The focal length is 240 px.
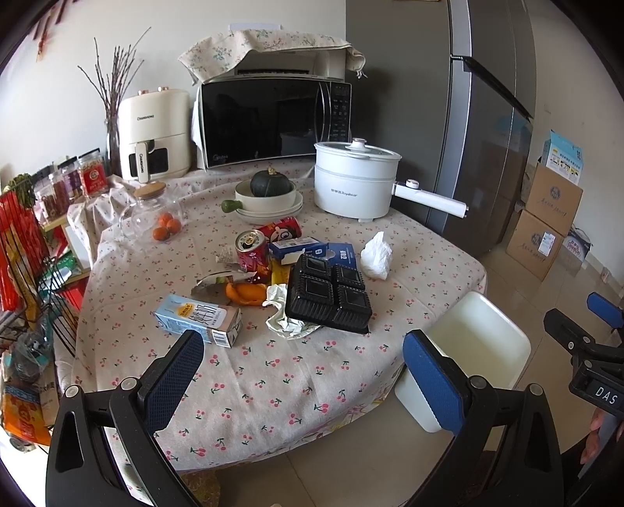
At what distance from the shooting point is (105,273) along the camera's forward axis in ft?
1.272

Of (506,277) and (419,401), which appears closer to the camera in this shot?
(419,401)

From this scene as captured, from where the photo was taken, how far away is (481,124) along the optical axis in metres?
0.479

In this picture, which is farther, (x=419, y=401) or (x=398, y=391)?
(x=398, y=391)

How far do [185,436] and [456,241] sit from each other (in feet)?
3.043

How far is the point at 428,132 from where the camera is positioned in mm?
581

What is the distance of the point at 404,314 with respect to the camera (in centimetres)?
33.5

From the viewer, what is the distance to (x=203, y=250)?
470 millimetres

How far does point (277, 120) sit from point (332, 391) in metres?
0.649

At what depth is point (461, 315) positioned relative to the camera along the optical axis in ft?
1.613

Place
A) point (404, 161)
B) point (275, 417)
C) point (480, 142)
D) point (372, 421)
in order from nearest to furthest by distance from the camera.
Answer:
point (275, 417) → point (372, 421) → point (480, 142) → point (404, 161)

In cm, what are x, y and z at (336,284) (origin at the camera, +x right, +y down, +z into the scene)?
(4.3, 3.0, 32.5)

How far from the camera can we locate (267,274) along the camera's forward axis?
1.263 feet

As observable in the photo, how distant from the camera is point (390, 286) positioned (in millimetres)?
389

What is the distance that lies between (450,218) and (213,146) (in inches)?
28.59

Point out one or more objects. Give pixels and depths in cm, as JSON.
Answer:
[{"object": "empty white bin", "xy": [474, 351], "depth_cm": 46.6}, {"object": "microwave", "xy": [273, 117], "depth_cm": 57.2}, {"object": "crumpled white tissue", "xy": [376, 256], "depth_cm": 39.0}, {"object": "black plastic tray", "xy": [330, 298], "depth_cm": 28.8}, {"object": "squash", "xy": [271, 191], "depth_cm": 53.7}, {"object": "white electric pot", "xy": [357, 178], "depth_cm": 52.6}]

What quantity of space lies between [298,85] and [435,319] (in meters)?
0.660

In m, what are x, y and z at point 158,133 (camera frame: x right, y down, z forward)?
(-0.409, -0.365, 0.505)
